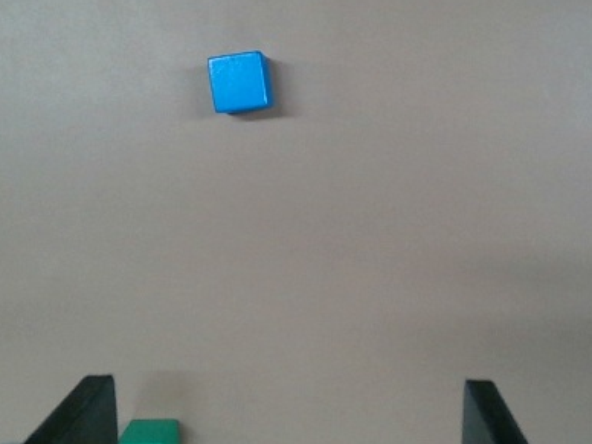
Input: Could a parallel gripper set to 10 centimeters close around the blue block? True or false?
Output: true
